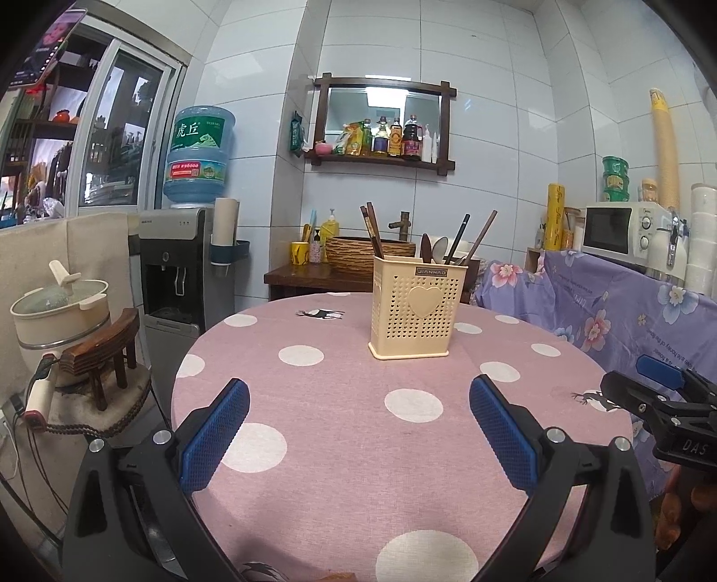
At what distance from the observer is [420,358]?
441 millimetres

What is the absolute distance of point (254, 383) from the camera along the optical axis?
1.084ft

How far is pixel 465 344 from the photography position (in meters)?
0.507

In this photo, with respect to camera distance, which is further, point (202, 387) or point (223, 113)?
point (223, 113)

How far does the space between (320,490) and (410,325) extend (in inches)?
11.33

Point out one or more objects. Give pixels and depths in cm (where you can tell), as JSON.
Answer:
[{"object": "water dispenser", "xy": [184, 269]}, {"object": "cream perforated utensil holder", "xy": [417, 310], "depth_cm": 41.6}, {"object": "basket", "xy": [350, 253], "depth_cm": 103.6}, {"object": "pot", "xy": [63, 309]}, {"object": "microwave", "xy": [623, 233]}, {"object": "round pink polka-dot table", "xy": [341, 430], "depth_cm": 26.4}]

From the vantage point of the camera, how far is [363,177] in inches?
53.07

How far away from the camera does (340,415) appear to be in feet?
0.947

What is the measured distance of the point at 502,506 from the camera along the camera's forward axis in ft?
0.527

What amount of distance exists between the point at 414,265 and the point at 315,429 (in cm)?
25.9

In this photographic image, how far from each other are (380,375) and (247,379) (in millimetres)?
185

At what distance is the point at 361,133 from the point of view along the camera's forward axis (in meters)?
1.207

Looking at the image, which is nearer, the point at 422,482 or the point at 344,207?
the point at 422,482

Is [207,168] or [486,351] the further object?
[207,168]

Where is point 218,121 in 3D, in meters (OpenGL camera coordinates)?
(-0.526, 0.669, -0.766)

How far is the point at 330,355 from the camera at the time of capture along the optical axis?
1.413 ft

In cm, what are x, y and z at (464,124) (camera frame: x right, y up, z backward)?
(58.5, 97.9, -121.4)

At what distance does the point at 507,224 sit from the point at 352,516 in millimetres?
1567
